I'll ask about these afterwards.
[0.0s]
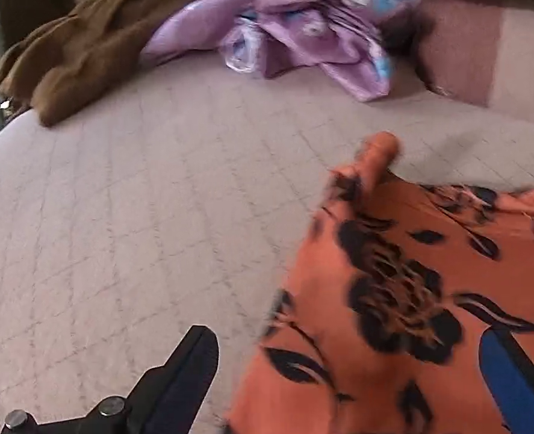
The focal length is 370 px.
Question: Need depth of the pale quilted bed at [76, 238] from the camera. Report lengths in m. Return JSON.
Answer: {"result_m": 0.248}

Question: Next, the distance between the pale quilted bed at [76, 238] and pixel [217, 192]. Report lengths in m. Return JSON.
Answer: {"result_m": 0.113}

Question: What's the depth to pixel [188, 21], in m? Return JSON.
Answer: {"result_m": 0.364}

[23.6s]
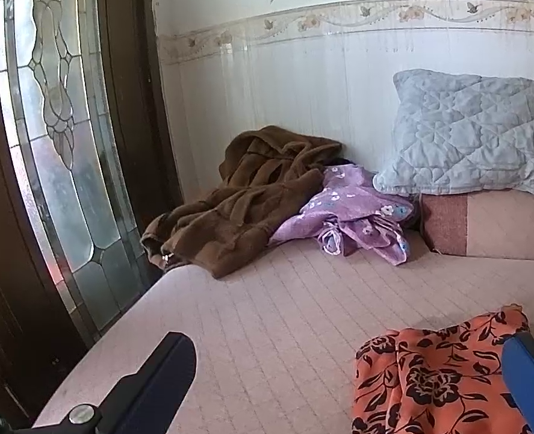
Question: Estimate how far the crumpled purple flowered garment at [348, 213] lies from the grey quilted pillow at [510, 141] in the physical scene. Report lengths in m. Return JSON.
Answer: {"result_m": 0.360}

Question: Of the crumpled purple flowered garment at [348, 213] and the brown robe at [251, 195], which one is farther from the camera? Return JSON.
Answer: {"result": "brown robe"}

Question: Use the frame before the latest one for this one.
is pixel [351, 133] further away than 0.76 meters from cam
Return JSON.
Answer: {"result": false}

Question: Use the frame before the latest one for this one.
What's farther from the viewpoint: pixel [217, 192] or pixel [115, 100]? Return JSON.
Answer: {"result": "pixel [115, 100]"}

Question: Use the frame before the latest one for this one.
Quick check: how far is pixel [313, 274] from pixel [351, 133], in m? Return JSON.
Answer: {"result_m": 0.191}

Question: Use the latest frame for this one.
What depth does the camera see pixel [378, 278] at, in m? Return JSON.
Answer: {"result_m": 0.664}

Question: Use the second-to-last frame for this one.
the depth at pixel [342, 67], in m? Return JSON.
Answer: {"result_m": 0.343}

